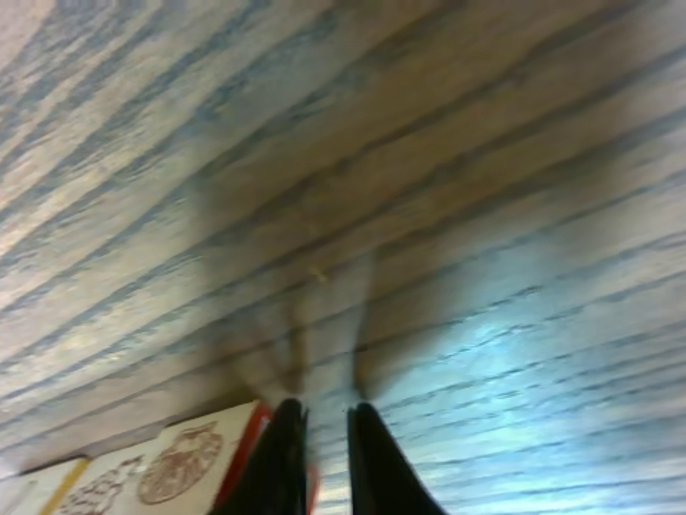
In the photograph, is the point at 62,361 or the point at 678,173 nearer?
the point at 678,173

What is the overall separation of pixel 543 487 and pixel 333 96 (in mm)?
97

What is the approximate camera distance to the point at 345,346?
0.315ft

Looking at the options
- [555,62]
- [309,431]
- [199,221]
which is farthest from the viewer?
[309,431]

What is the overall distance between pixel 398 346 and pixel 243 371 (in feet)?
0.12

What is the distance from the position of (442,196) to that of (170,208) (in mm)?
50

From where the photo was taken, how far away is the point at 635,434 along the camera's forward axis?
9.5cm

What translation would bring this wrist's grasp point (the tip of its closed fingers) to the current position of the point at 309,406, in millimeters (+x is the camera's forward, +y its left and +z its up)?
(10, 7, 0)

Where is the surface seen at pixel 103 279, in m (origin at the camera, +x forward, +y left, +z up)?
(0.097, 0.051, -0.005)

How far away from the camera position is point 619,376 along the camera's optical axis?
8.9 cm

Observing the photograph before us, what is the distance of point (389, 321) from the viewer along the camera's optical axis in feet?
0.30

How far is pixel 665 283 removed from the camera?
0.260 ft

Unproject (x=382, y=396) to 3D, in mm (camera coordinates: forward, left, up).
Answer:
(101, -8, -30)

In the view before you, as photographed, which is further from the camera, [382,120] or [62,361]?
[62,361]

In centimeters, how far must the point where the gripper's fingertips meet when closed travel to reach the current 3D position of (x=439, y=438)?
2.5

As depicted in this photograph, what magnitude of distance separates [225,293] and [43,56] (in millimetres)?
52

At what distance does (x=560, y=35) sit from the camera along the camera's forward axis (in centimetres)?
6.5

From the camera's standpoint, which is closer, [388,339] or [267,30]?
[267,30]

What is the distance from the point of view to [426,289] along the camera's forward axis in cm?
8.7

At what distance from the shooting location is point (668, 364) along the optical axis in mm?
86

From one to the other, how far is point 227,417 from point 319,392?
0.074ft

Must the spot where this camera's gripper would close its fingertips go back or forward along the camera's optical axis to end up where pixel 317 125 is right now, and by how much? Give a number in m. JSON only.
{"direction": "back", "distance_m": 0.019}

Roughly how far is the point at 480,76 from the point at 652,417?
0.08 meters

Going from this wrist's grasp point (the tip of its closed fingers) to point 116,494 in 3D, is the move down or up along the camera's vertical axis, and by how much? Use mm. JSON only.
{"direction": "down", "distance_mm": 17}

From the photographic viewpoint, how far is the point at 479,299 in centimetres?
8.6

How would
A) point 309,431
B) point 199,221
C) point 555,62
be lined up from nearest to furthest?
point 555,62
point 199,221
point 309,431

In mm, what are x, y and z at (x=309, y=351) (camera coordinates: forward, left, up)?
(98, 7, -20)
